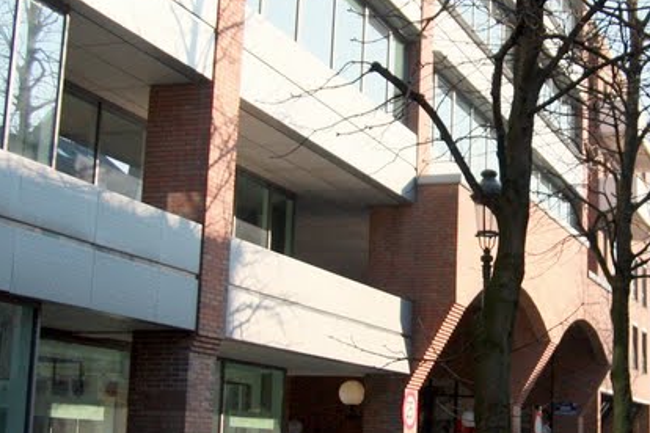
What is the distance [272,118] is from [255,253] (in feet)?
6.54

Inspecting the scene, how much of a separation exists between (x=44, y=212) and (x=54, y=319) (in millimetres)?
2873

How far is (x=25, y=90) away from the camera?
42.9 feet

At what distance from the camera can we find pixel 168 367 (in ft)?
51.3

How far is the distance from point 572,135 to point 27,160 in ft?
80.4

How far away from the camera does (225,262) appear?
16.4 metres

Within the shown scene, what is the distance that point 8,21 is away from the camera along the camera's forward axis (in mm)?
12760

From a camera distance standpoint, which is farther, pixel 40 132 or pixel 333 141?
pixel 333 141

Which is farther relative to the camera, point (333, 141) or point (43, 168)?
point (333, 141)

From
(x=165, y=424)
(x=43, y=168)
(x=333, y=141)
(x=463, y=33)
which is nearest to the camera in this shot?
(x=43, y=168)

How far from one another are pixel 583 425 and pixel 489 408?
88.7ft

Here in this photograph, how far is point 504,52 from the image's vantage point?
35.6 ft

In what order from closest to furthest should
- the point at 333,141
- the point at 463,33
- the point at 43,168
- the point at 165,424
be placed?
the point at 43,168, the point at 165,424, the point at 333,141, the point at 463,33

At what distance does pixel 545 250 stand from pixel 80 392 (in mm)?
12175

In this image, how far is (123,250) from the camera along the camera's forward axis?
1423cm

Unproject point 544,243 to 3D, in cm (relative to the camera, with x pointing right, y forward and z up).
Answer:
(521, 2852, -67)

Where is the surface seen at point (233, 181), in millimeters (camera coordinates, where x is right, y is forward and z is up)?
(-1207, 16626, 478)

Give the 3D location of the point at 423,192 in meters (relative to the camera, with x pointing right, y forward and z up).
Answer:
(1.87, 23.06, 0.46)

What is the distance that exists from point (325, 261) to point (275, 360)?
255 inches

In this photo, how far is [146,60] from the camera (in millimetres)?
15385

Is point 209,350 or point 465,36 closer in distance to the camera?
point 209,350

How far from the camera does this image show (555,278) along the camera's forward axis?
97.4ft

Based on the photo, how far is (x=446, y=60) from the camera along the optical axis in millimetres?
25086
